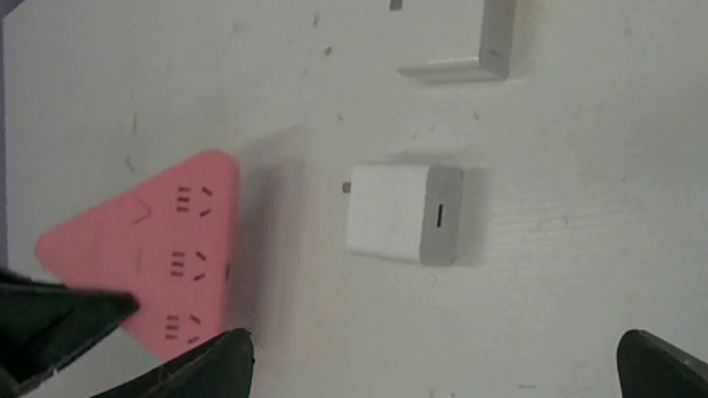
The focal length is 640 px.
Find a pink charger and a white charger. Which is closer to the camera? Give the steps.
Pink charger: pixel (158, 242), depth ≈ 40.1 cm
White charger: pixel (403, 208), depth ≈ 34.1 cm
Depths: 34.1 < 40.1
Closer to the camera: white charger
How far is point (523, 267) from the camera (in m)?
0.33
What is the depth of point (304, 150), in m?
0.43
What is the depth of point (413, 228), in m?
0.34
